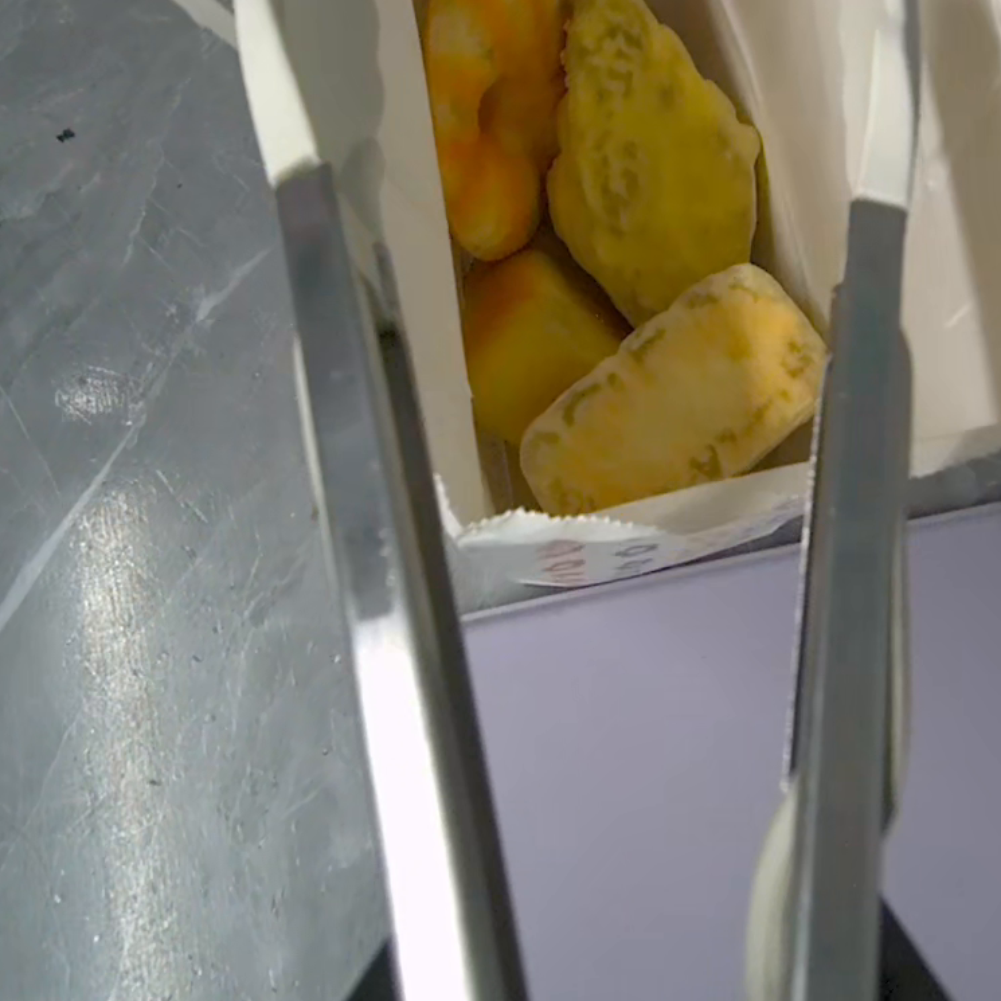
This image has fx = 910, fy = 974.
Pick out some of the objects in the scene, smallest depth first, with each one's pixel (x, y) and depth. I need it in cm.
- yellow bread toy: [708, 387], 29.5 cm
- yellow bread toy: [534, 325], 33.5 cm

